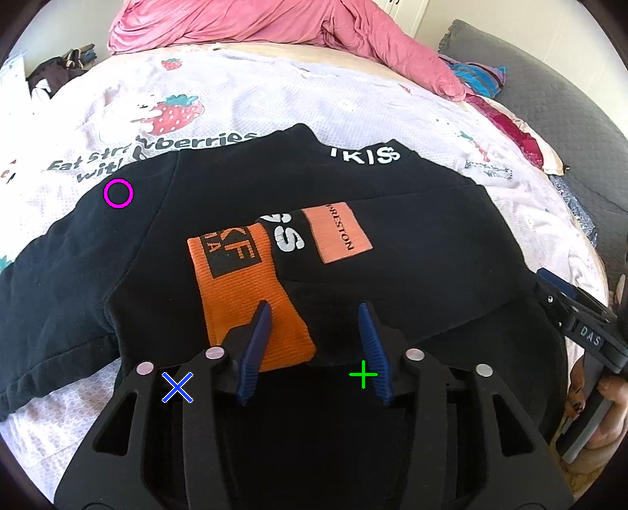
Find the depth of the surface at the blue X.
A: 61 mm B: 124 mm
A
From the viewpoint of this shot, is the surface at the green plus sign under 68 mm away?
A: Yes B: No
B
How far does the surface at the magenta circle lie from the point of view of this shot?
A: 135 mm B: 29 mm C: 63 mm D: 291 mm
A
